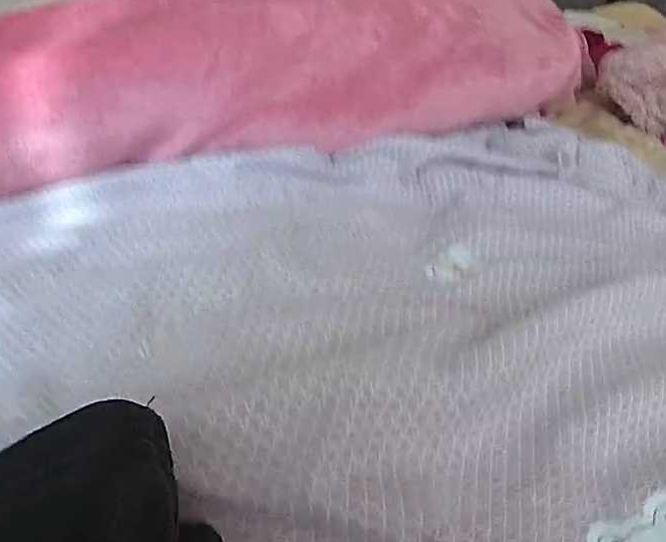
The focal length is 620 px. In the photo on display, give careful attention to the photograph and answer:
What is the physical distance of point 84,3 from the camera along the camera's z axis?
379 mm

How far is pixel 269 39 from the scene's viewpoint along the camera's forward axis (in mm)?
378

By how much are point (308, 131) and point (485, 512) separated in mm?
275

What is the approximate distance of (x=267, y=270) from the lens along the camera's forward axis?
0.272m

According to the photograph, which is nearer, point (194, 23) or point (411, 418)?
point (411, 418)

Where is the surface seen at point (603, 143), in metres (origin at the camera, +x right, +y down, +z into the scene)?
(0.218, -0.109, 0.450)

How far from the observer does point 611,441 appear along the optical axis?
200 millimetres

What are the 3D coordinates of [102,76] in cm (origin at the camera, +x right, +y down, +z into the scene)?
(-12.1, -11.6, 32.3)

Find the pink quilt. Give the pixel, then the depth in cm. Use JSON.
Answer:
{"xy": [54, 89], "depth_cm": 31.2}

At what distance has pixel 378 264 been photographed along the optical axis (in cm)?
29.3

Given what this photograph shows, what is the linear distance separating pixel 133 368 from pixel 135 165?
176mm

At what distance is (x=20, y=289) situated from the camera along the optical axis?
0.839ft

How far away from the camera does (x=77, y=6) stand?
373 millimetres

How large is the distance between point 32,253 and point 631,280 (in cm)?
29.9

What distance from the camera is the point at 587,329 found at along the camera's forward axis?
251mm

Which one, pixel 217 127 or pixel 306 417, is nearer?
pixel 306 417

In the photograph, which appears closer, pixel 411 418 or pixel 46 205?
pixel 411 418

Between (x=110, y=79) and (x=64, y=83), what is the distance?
1.03 inches
